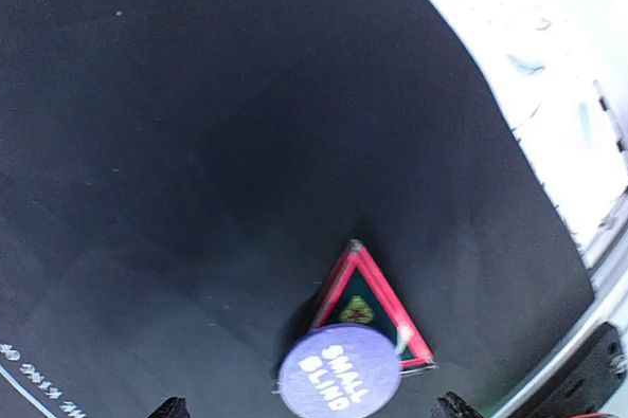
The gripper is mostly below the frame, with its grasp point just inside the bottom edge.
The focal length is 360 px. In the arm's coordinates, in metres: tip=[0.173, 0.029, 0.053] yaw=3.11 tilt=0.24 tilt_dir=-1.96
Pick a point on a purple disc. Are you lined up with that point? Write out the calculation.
Purple disc: pixel (339, 374)
Spot straight below the gripper: (303, 359)
Error right in the picture ≈ 0.013 m
Error up in the picture ≈ -0.008 m
Picture right, in the arm's axes = (cos(yaw), sin(yaw)) = (cos(3.11), sin(3.11)) = (-1.000, 0.032)
Picture up, in the arm's axes = (-sin(yaw), cos(yaw)) = (-0.032, -1.000)
Move = error right × picture right + error up × picture up = 0.013 × (-1.000, 0.032) + (-0.008) × (-0.032, -1.000) = (-0.013, 0.008) m
Goal = tip + move = (0.173, 0.029) + (-0.013, 0.008) = (0.160, 0.037) m
Distance to move = √((-0.013)² + 0.008²) = 0.015 m
Lined up (within 0.02 m)? 0.015 < 0.02, so yes
